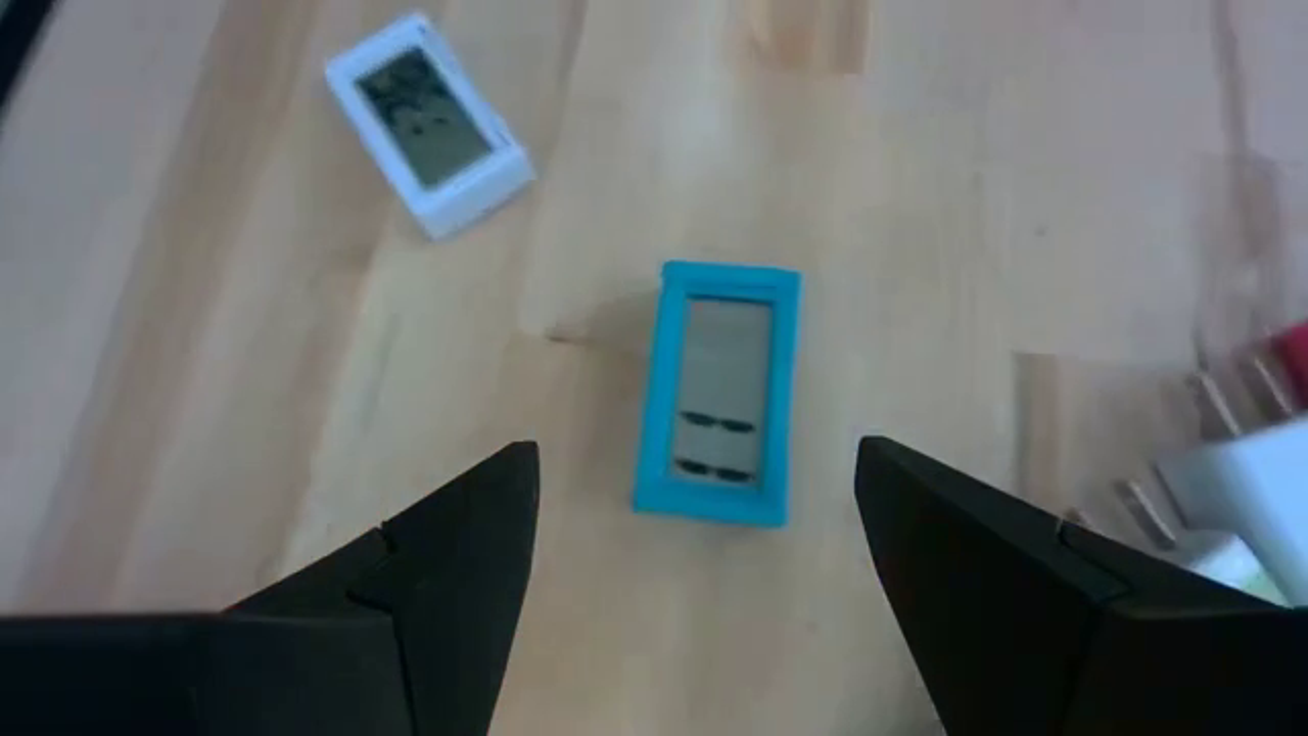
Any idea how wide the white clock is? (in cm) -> 3.4
